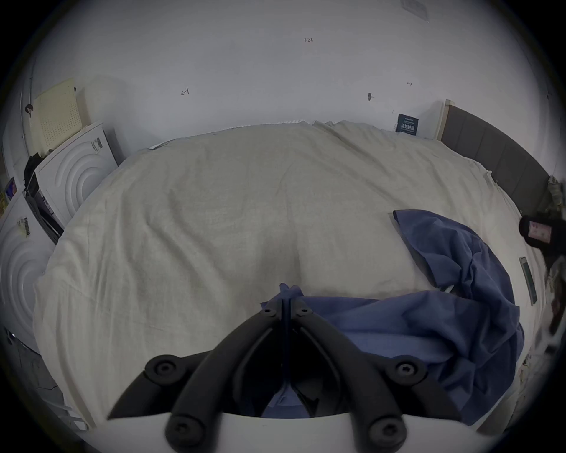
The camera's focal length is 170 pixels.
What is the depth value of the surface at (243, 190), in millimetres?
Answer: 302
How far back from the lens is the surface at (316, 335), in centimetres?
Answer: 6.4
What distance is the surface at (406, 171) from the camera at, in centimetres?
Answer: 35.4
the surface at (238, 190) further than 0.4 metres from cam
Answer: no
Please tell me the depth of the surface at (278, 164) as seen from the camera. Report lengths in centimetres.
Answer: 36.9
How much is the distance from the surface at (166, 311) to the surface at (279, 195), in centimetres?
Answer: 24.3
